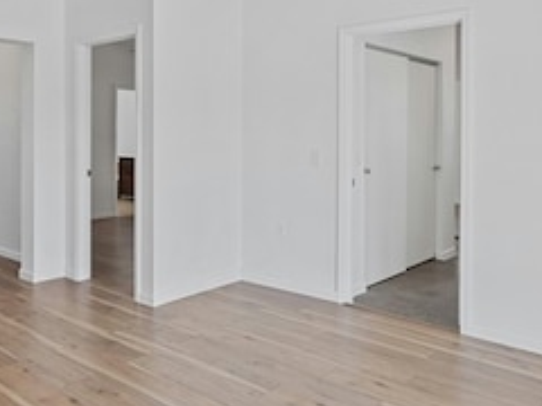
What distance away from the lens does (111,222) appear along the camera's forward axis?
837cm

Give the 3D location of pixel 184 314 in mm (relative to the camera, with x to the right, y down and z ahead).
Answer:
(-668, 790, 4307)

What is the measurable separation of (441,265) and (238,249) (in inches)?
85.6

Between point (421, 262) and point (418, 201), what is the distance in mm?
615

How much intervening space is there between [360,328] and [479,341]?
73 centimetres

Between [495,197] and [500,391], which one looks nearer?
[500,391]

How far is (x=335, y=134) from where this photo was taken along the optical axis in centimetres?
461

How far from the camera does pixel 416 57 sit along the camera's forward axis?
18.4ft

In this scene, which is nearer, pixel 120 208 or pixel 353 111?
pixel 353 111

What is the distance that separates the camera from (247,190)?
5.20 metres

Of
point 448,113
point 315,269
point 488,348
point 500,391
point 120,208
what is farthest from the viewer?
point 120,208

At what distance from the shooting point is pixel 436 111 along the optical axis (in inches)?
244

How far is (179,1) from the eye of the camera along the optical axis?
4.40 metres

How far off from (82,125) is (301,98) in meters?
1.91

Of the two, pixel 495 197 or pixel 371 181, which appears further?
pixel 371 181

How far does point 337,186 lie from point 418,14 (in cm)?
140

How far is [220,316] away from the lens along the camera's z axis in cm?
430

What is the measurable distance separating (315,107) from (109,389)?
2681mm

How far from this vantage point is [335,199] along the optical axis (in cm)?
469

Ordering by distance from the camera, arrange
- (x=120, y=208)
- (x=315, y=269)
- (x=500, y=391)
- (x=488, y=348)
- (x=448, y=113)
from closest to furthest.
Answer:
(x=500, y=391) < (x=488, y=348) < (x=315, y=269) < (x=448, y=113) < (x=120, y=208)

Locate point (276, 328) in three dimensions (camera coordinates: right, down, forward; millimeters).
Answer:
(0, 825, 4129)

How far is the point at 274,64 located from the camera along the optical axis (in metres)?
4.88

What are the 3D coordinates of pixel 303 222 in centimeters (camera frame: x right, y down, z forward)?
(23, 13, 489)
